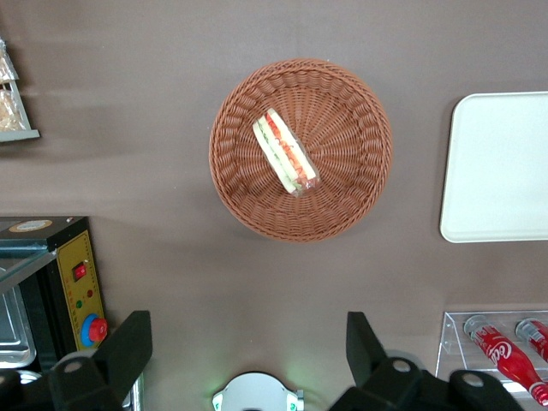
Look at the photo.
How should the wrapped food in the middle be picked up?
Grip it gently across its narrow sides so the soft filling isn't squashed.
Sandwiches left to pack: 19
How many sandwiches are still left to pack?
19 sandwiches
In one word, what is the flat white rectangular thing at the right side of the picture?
Tray
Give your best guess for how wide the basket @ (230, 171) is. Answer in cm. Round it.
Approx. 29 centimetres.
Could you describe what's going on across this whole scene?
A woven round basket holding a wrapped sandwich sits on a plain grey-brown surface, with an empty white tray to its right. A black and yellow machine is at the lower left, and red bottles lie in a clear container at the lower right. Dark gripper parts reach in from the bottom edge.
